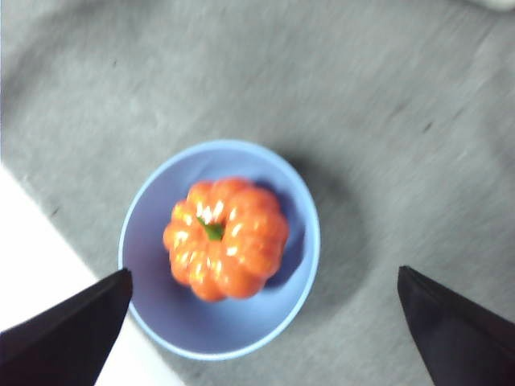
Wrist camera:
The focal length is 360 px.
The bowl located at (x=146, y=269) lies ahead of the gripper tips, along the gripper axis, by 11.1 centimeters.
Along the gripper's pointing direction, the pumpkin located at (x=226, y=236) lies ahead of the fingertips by 9.0 centimeters.
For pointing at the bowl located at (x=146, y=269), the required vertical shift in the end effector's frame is down.
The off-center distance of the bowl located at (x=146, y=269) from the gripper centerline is 8.2 centimeters left.
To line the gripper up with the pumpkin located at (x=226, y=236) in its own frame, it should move 2.3 centimeters left and 3.2 centimeters down.
